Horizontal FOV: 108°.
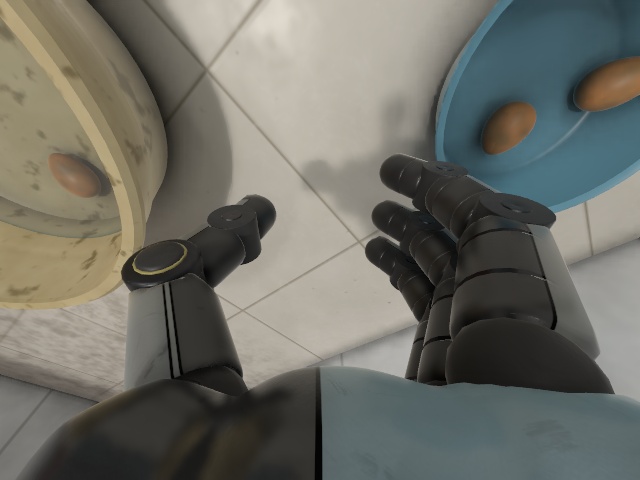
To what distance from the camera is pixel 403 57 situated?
24.4cm

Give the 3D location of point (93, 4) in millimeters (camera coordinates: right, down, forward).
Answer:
(-215, -223, 221)

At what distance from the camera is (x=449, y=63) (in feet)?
0.811

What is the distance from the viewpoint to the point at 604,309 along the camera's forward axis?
35.7 cm

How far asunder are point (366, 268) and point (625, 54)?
37.9 cm

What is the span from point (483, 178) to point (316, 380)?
365 mm

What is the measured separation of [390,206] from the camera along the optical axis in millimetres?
147

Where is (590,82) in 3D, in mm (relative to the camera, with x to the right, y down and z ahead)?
(270, -157, 233)

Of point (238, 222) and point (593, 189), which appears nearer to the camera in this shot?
point (238, 222)

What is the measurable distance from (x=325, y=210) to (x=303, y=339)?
36.6 cm

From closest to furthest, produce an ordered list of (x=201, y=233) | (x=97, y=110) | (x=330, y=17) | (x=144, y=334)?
(x=144, y=334) < (x=201, y=233) < (x=97, y=110) < (x=330, y=17)

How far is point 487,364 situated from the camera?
1.64 inches

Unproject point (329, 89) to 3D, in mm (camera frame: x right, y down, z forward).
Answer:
(11, -169, 261)

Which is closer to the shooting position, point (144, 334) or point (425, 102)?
point (144, 334)

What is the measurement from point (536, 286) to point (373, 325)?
52.6cm

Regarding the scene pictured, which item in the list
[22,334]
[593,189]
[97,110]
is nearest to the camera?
[97,110]

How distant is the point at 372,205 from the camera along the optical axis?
0.350m

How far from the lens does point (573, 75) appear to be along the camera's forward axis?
25.1 centimetres

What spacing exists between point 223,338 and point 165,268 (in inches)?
1.51

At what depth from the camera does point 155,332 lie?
0.069m

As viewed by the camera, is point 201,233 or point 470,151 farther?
point 470,151

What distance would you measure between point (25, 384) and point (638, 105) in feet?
4.749

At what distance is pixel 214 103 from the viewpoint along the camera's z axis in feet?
0.886
